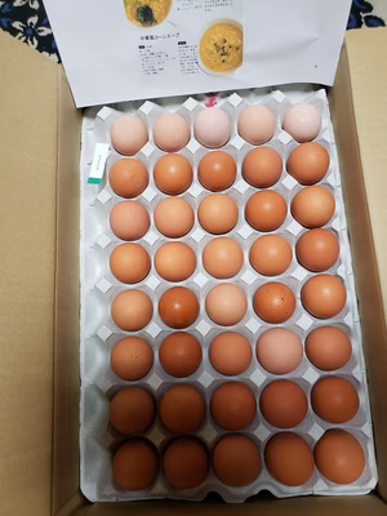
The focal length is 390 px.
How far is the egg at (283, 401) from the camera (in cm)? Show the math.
Endpoints: (283, 379), (283, 428)
Real span: about 4.9 cm
Apparent span = 428 - 379 = 49 px
Distance from the camera = focal length * real span / apparent span = 390 * 4.9 / 49 = 39.0 cm
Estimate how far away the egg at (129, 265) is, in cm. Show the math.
Endpoints: (129, 242), (129, 284)
Real span: about 4.5 cm
Apparent span = 284 - 242 = 42 px
Distance from the camera = focal length * real span / apparent span = 390 * 4.5 / 42 = 41.8 cm
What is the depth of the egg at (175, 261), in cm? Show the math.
Endpoints: (154, 261), (196, 261)
Real span: about 4.5 cm
Apparent span = 196 - 154 = 42 px
Distance from the camera = focal length * real span / apparent span = 390 * 4.5 / 42 = 41.8 cm
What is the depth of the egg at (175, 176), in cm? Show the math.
Endpoints: (173, 153), (173, 195)
Real span: about 4.7 cm
Apparent span = 195 - 153 = 42 px
Distance from the camera = focal length * real span / apparent span = 390 * 4.7 / 42 = 43.6 cm
